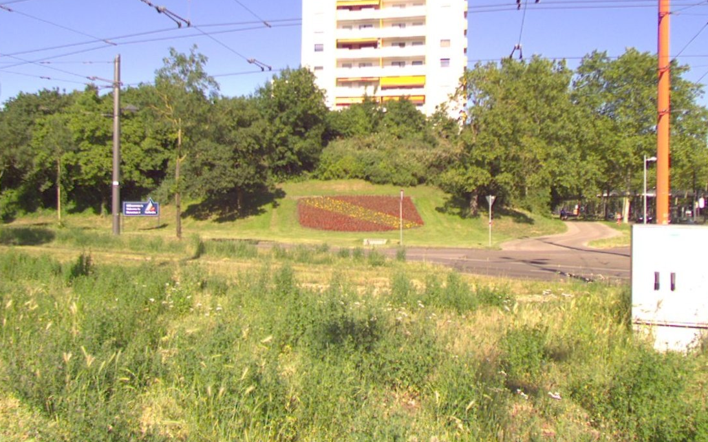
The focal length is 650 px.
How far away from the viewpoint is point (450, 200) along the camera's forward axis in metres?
52.0

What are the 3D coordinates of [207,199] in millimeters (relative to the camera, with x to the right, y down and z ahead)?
(-12257, -1790, 53736)

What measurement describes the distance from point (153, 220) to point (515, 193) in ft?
94.7

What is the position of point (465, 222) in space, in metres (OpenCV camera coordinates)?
(8.13, 0.08, 47.57)

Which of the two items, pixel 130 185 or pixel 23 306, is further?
pixel 130 185

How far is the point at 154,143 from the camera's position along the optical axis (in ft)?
182

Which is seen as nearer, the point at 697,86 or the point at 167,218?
the point at 167,218

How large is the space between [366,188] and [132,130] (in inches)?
818

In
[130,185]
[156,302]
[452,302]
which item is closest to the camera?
[156,302]

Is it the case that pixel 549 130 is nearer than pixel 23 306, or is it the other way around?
pixel 23 306

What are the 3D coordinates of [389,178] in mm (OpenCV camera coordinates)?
(2945, -3477, 54074)

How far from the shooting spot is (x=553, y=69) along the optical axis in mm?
75819

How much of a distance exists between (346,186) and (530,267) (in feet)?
109

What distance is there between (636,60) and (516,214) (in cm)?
2893

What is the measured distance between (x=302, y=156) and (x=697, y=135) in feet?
139

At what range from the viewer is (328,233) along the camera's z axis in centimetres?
4269

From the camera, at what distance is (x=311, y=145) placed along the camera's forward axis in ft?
175

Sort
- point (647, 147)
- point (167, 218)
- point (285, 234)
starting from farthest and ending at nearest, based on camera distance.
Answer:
point (647, 147)
point (167, 218)
point (285, 234)

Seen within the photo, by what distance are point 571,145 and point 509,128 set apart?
2878cm

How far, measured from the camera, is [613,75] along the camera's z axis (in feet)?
234

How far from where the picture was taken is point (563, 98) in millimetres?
73971

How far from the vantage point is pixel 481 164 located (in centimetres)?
4663

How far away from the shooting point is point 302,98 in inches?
2071
